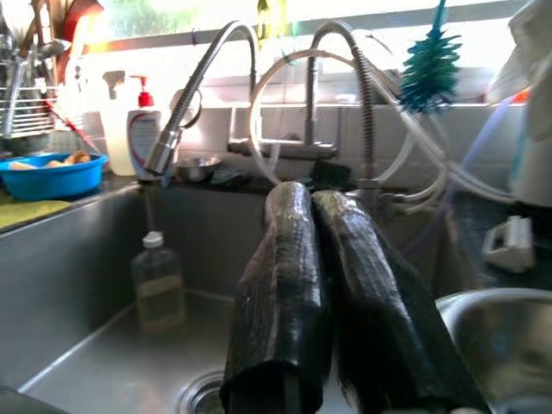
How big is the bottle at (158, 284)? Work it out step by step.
Physical size ≈ 16.7 cm
Edge pixels: (151, 231), (164, 328)
Size in the image = √((164 - 151)² + (328 - 231)²) = 98 px
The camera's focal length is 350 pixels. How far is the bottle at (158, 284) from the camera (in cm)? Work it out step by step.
Distance from the camera = focal length · physical size / size in the image = 350 · 16.7 / 98 = 59.6 cm
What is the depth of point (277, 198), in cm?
8.5
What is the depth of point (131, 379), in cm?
48.2
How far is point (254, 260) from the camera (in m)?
0.07
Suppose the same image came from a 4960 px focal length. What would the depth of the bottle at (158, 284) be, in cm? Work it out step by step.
Distance from the camera = focal length · physical size / size in the image = 4960 · 16.7 / 98 = 845.2 cm
